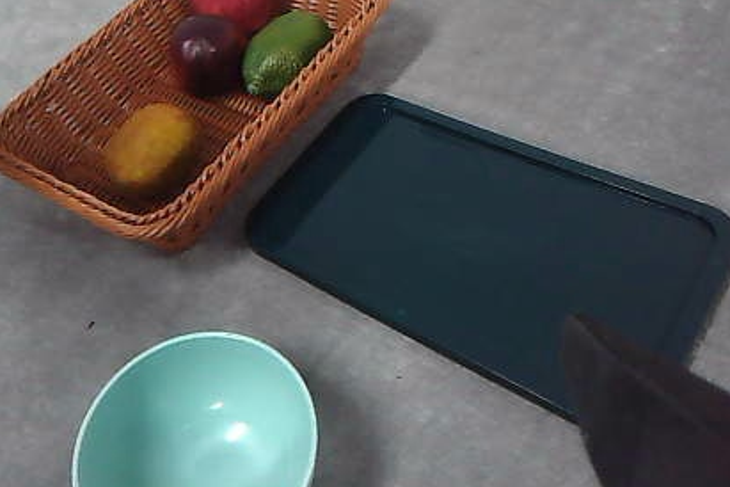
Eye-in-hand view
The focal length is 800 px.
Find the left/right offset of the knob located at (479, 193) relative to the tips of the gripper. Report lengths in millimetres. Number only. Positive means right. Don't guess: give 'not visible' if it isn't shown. not visible
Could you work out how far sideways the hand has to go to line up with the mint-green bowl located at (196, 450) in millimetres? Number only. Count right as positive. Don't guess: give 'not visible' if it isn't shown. -38
